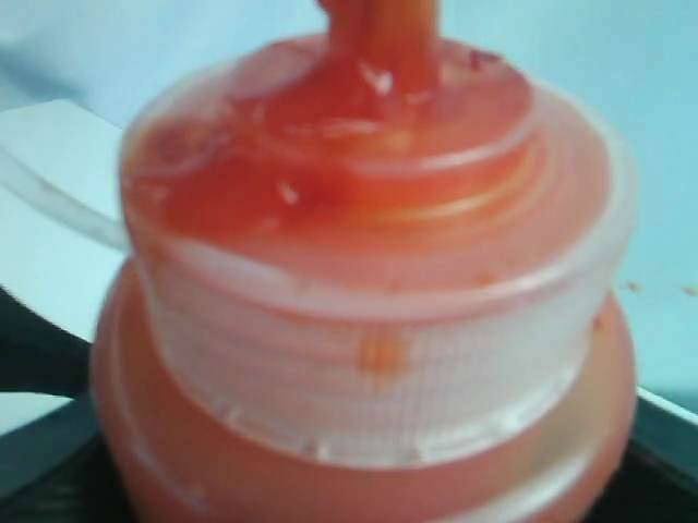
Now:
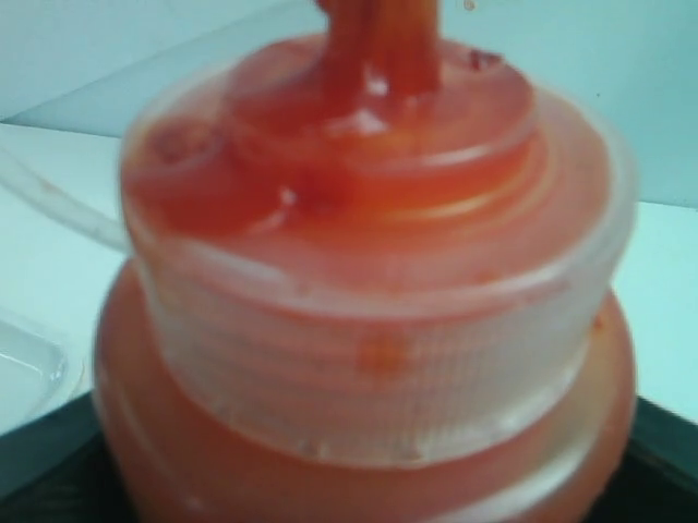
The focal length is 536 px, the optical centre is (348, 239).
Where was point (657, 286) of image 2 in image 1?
out of view
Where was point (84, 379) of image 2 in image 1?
hidden
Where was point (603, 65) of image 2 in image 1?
out of view
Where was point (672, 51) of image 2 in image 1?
out of view
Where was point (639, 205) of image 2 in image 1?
out of view
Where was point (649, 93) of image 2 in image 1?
out of view
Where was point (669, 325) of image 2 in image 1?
out of view
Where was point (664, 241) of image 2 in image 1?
out of view
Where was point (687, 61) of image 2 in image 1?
out of view
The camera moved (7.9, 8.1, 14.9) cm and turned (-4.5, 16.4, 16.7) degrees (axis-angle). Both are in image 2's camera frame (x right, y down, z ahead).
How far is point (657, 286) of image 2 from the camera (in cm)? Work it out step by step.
Same point in image 1: out of view, so can't triangulate
Depth by eye ≈ 30.3 cm
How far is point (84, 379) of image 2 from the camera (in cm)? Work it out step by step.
Same point in image 1: hidden, so can't triangulate
Depth by eye ≈ 24.3 cm
